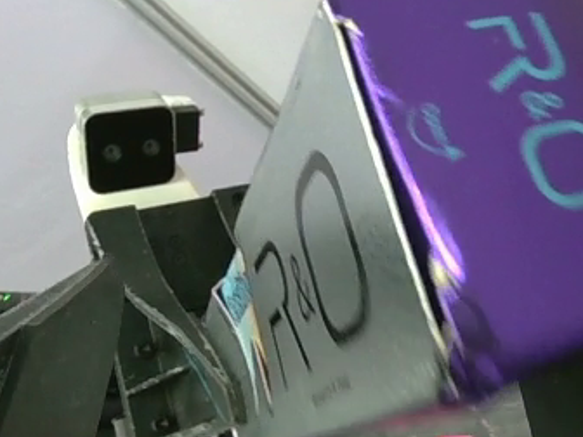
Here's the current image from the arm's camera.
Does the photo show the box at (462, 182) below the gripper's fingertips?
No.
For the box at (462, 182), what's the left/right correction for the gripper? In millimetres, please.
That's 17mm right.
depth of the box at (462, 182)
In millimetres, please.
About 73mm from the camera.
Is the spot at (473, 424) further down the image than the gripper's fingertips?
Yes.
